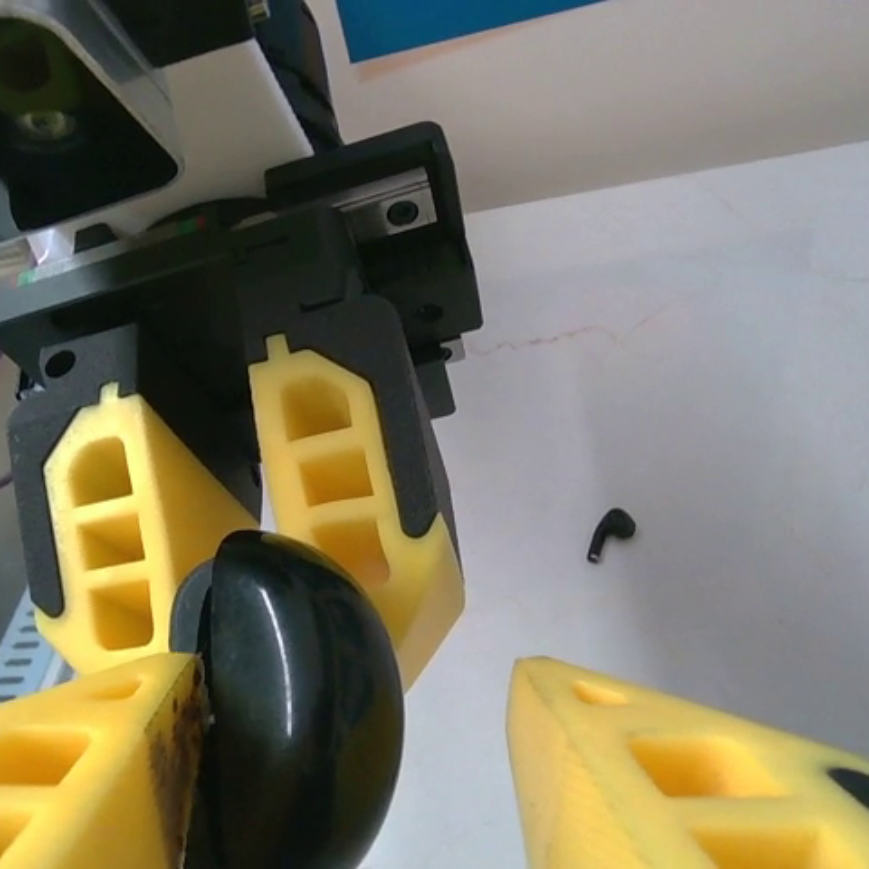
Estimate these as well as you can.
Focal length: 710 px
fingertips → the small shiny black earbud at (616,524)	0.302 metres
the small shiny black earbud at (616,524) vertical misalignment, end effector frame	down: 0.131 metres
